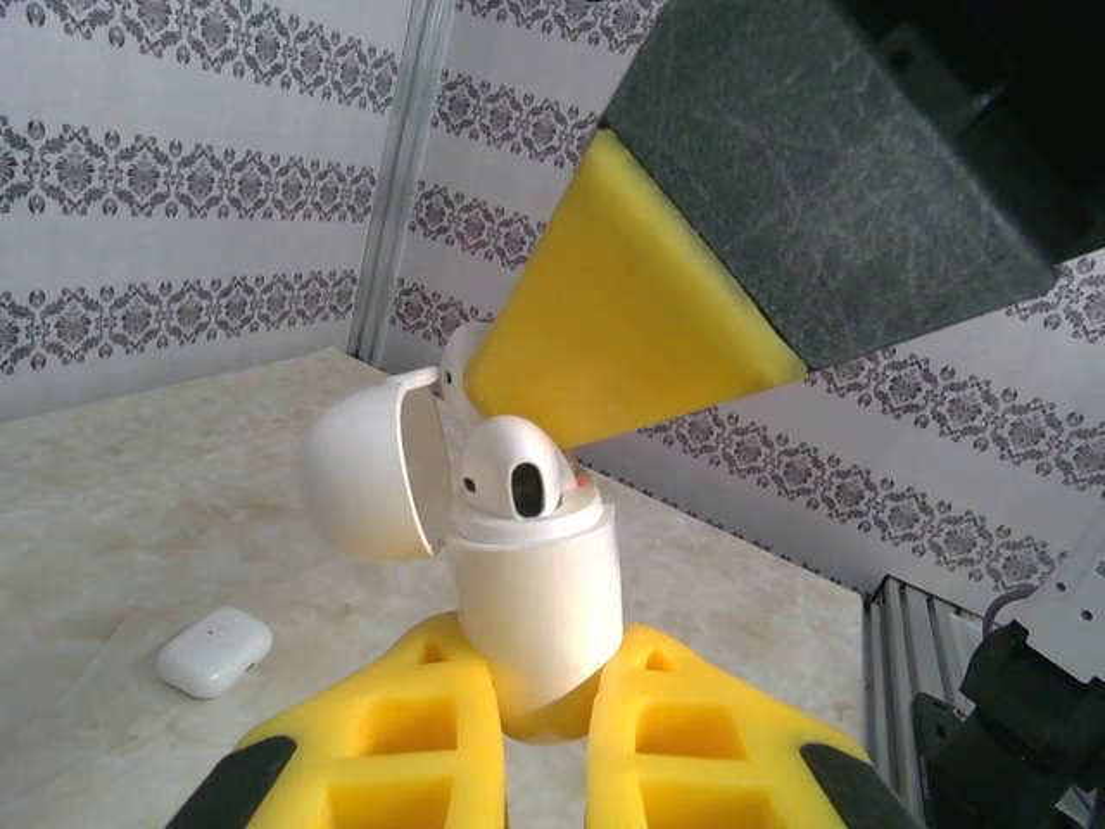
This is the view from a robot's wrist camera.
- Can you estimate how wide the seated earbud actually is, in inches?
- Roughly 0.5 inches.
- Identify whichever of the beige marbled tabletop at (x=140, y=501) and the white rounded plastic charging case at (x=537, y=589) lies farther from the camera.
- The beige marbled tabletop.
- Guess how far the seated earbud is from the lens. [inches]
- Roughly 3.1 inches.
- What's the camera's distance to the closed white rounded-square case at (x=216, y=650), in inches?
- Roughly 15.1 inches.
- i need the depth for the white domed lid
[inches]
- Roughly 2.9 inches.
